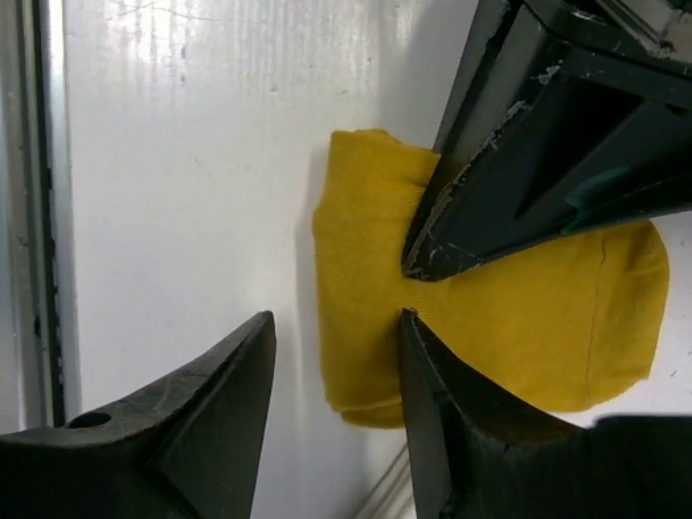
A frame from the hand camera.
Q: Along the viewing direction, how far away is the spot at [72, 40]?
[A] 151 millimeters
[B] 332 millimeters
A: [A] 151 millimeters
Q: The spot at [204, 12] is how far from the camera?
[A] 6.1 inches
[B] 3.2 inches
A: [A] 6.1 inches
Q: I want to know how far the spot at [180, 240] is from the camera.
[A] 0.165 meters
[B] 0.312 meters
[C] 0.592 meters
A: [A] 0.165 meters
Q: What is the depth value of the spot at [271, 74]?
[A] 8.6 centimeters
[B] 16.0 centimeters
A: [B] 16.0 centimeters
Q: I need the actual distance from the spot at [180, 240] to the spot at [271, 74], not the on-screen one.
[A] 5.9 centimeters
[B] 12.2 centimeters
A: [A] 5.9 centimeters
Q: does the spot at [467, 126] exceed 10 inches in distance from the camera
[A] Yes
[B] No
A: [B] No
